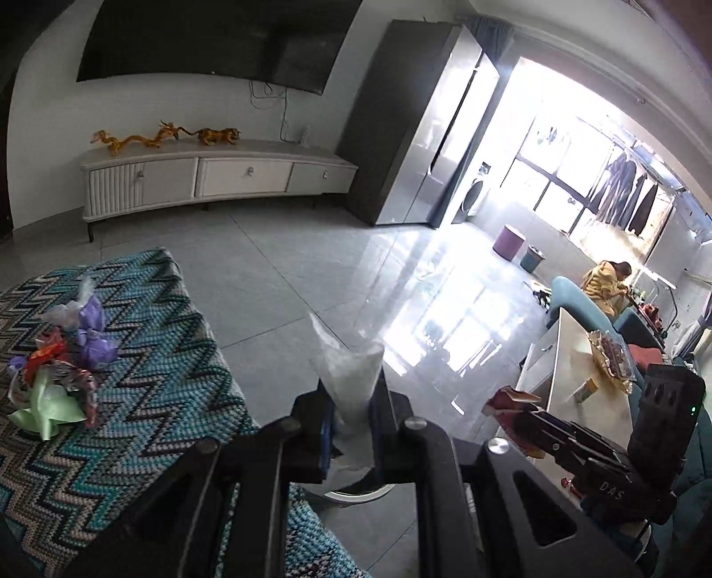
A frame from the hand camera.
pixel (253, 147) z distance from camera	1.33 m.
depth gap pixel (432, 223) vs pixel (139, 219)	1.48 m.
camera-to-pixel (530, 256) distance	2.89 m.
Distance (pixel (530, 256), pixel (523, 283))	0.65 m.
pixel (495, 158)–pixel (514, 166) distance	0.55 m.
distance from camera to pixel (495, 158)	2.80 m.
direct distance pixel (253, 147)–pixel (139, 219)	0.77 m.
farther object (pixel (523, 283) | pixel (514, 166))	Pixel (514, 166).
